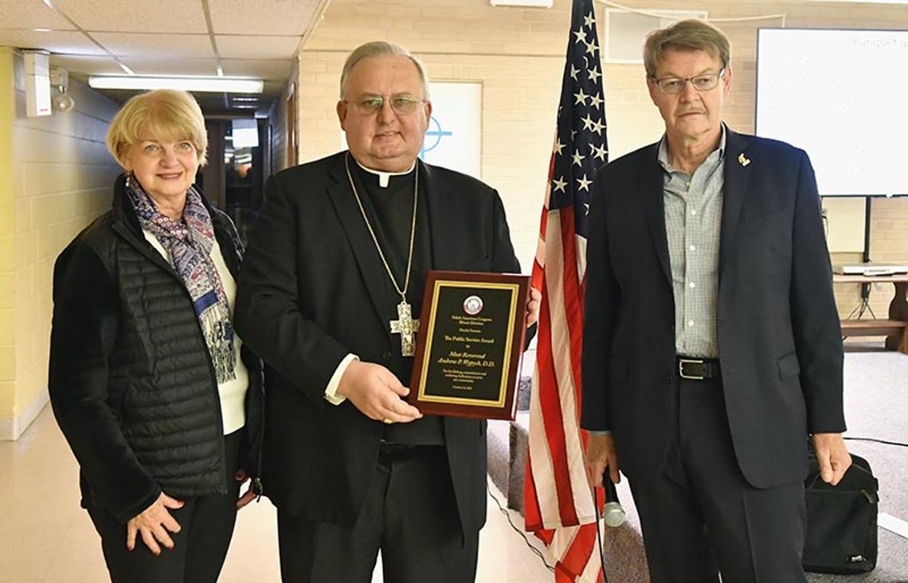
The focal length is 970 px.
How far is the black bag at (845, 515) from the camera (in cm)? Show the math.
Edges: (850, 454), (849, 575)
Actual size ≈ 33.9 cm
Apparent size = √((850 − 849)² + (575 − 454)²) = 121 px
Distance = focal length × actual size ÷ apparent size = 970 × 33.9 ÷ 121 = 271.8 cm
